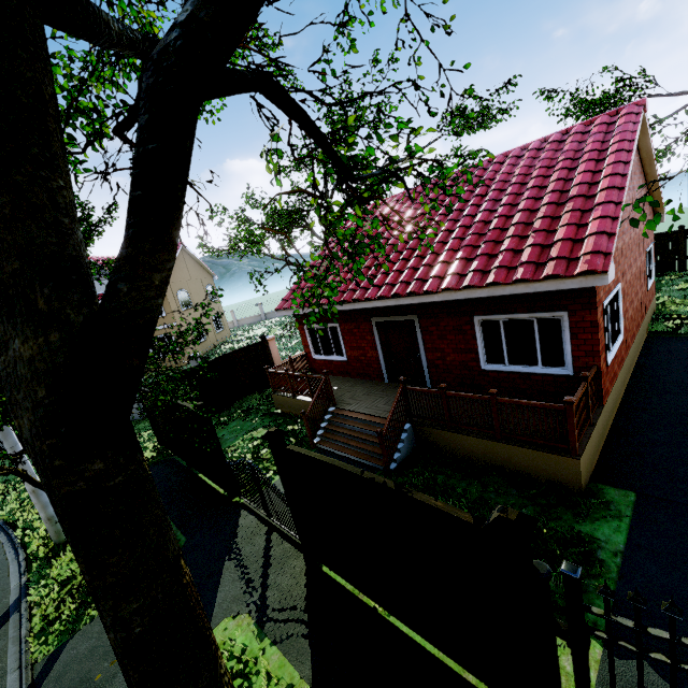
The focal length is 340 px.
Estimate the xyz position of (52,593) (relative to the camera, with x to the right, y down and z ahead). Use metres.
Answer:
(-6.02, 5.15, 7.09)

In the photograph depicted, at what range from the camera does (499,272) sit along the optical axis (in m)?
7.32

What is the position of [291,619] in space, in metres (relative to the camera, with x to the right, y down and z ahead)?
(-0.81, 4.27, 5.32)

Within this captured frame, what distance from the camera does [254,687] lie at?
180 inches

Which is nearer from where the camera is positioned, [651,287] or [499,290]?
[499,290]

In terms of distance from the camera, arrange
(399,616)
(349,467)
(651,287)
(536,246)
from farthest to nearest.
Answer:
(651,287), (536,246), (399,616), (349,467)

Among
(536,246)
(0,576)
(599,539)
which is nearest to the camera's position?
(599,539)

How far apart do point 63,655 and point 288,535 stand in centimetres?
401

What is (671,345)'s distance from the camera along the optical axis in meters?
10.7

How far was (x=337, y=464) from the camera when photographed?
15.1ft

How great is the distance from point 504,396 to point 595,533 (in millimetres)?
3667

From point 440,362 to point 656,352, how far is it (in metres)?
6.93

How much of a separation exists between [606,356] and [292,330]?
2462cm

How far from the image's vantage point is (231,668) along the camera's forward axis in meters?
4.89

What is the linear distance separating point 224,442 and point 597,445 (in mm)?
10498

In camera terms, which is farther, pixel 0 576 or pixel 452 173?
pixel 0 576

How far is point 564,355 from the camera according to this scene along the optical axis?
7.40 m

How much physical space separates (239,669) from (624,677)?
4.76m

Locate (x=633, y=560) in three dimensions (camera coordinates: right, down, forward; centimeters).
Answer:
(408, 305, 485)

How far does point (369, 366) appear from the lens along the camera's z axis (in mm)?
11805

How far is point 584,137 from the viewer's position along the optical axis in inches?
360

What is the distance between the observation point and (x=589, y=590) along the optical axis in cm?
464

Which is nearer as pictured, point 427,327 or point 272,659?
point 272,659
